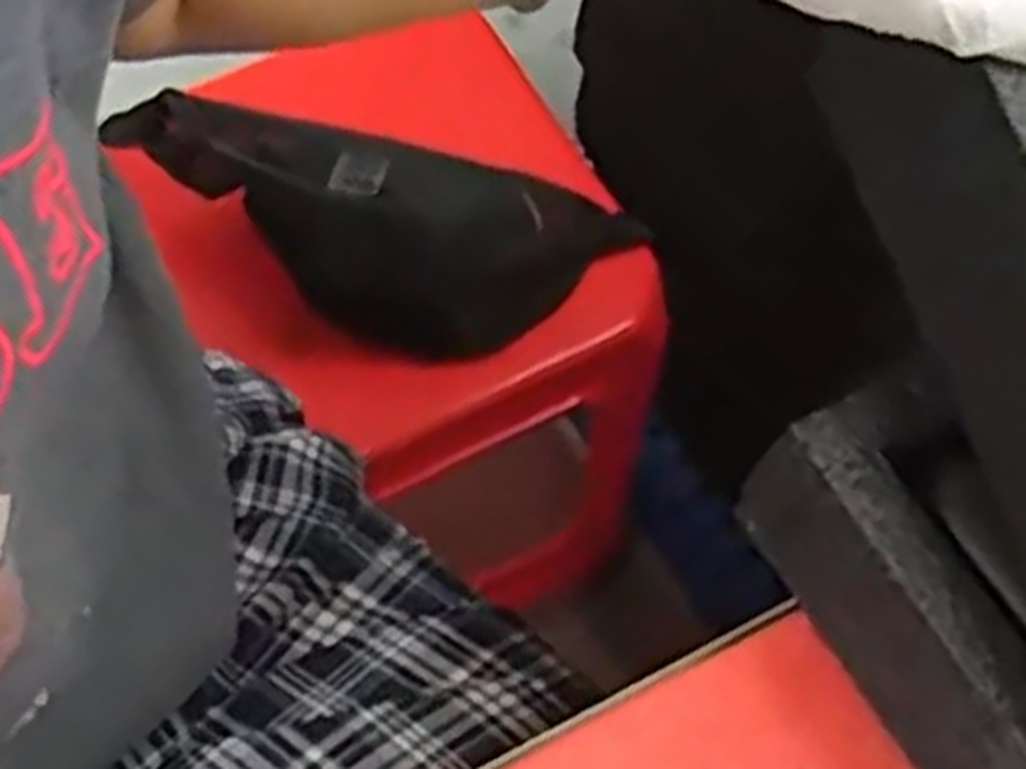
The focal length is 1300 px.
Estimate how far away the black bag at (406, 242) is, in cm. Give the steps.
Edge pixels: (104, 119), (621, 252)
Real size ≈ 31.4 cm
Size in the image = √((621 - 104)² + (252 - 119)²) = 534 px
Distance from the camera = focal length · real size / size in the image = 1300 · 31.4 / 534 = 76.4 cm
